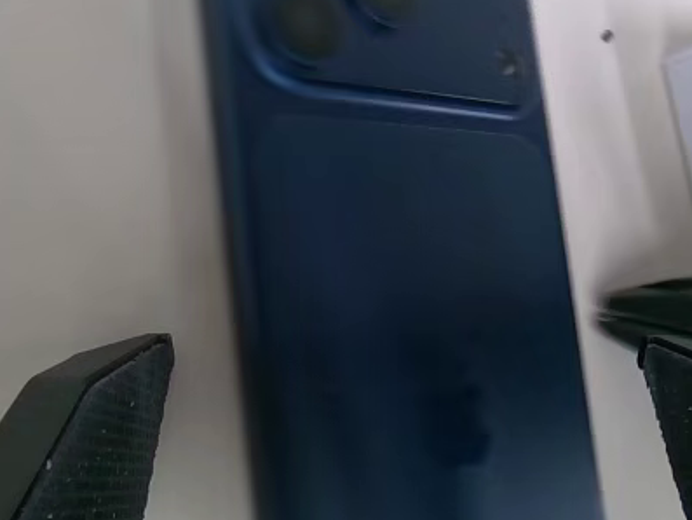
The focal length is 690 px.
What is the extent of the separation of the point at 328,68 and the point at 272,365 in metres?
0.051

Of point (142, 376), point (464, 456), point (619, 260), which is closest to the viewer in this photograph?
point (142, 376)

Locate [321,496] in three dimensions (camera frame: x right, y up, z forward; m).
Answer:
(-0.004, -0.035, 0.101)

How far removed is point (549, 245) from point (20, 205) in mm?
102

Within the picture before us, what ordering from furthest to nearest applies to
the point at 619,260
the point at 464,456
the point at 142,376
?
the point at 619,260 → the point at 464,456 → the point at 142,376

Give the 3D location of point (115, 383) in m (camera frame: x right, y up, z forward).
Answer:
(-0.027, -0.014, 0.080)

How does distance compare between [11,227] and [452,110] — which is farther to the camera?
[452,110]

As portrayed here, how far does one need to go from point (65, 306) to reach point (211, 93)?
0.136 ft

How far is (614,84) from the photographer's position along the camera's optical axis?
0.188 m

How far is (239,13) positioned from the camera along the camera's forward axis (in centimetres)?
11.0

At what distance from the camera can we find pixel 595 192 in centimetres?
17.6

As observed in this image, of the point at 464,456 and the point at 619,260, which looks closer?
the point at 464,456

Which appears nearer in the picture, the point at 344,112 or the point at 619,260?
the point at 344,112

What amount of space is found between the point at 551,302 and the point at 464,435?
3.8 cm

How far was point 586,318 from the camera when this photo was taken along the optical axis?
0.543 ft

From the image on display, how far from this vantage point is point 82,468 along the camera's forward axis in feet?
0.225

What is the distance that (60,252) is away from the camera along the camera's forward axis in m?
0.099

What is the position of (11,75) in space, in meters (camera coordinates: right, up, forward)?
(-0.049, 0.027, 0.101)

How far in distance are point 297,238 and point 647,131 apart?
13.0cm

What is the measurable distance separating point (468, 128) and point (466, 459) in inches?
2.48

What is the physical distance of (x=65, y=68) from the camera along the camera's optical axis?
0.105 m

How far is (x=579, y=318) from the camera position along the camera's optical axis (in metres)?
0.164

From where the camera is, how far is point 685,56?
0.199 m
